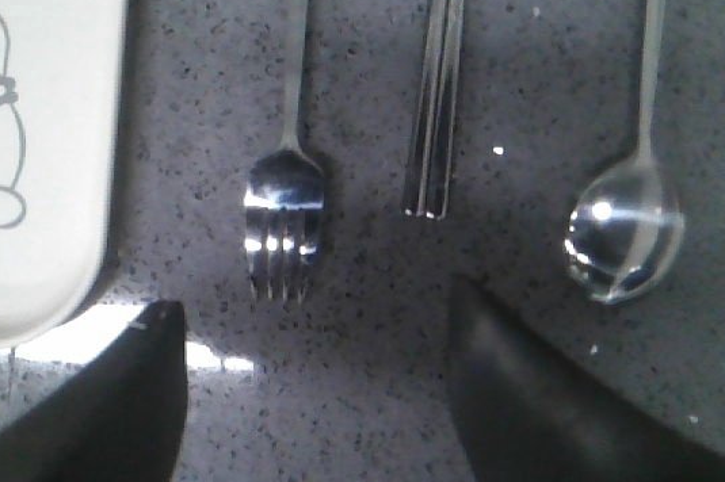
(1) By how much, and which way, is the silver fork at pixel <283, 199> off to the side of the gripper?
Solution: Best guess: 1.2 cm to the left.
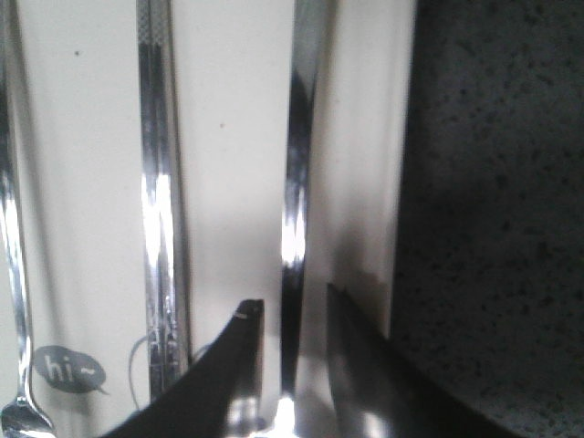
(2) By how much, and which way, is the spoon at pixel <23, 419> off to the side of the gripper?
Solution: Best guess: 10.2 cm to the left.
